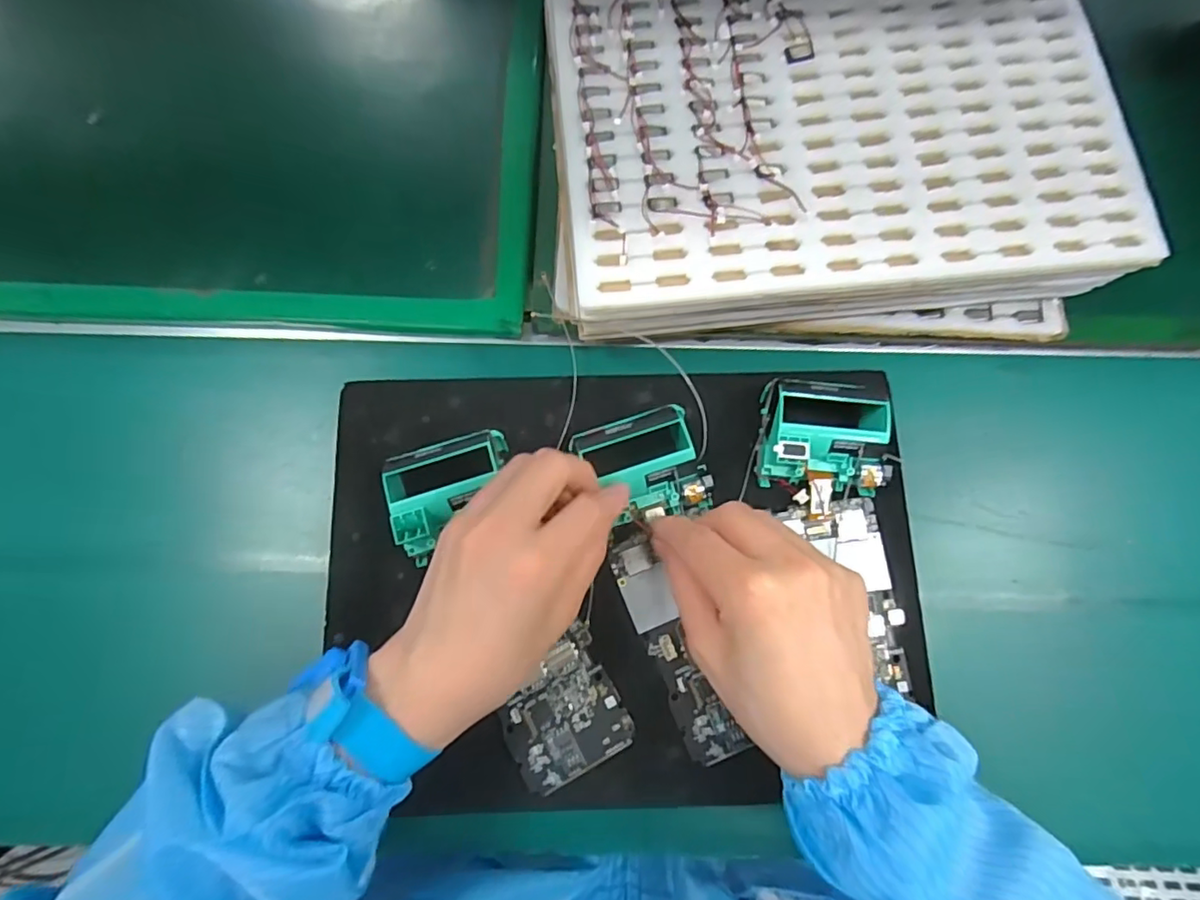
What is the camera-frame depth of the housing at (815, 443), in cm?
34.0
